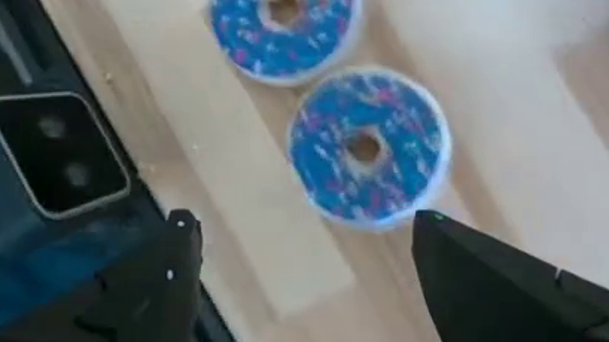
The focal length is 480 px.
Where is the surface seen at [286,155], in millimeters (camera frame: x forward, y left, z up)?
(168, 7, 6)

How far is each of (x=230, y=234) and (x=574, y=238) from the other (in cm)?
11.1

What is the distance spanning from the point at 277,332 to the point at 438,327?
9.4 cm

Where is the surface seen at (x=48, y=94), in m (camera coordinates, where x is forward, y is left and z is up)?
(0.155, 0.086, 0.026)

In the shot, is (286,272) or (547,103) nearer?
(547,103)

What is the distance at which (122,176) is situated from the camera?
168 millimetres

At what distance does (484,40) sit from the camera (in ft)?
0.489

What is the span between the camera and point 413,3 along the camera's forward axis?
15.1 cm

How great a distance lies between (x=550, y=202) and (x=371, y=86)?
0.213ft

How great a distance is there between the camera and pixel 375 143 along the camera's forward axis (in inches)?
5.81

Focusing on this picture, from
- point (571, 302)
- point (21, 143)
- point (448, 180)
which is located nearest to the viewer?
point (571, 302)

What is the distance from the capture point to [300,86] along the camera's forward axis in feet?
0.536

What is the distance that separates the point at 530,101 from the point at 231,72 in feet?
0.314

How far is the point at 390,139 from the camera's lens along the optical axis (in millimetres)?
145

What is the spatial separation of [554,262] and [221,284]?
0.367 feet

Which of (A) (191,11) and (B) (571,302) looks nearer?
(B) (571,302)

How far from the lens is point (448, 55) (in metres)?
0.152

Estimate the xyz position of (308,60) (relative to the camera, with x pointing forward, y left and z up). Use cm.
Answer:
(14.5, -0.1, 3.3)

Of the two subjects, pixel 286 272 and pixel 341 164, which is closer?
pixel 341 164

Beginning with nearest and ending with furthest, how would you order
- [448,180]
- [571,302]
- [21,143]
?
1. [571,302]
2. [21,143]
3. [448,180]

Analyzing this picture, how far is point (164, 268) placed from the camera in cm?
7.7

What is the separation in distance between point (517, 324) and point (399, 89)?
0.083 metres

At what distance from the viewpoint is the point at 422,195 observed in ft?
0.477
